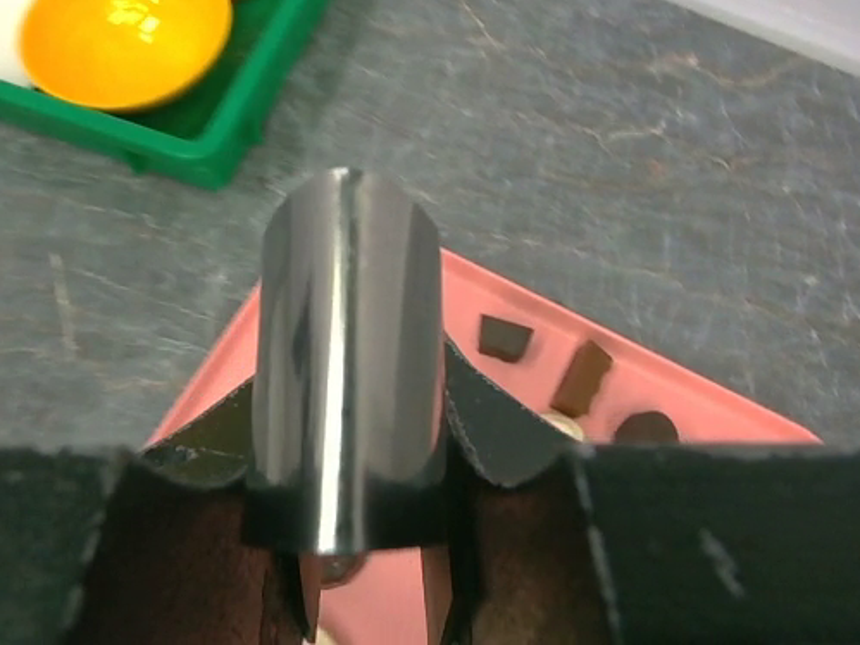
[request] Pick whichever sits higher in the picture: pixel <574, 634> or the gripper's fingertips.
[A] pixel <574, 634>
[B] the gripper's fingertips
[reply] [B] the gripper's fingertips
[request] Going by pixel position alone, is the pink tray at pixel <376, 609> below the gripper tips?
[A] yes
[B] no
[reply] [A] yes
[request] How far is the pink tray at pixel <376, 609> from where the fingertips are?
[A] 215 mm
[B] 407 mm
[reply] [A] 215 mm
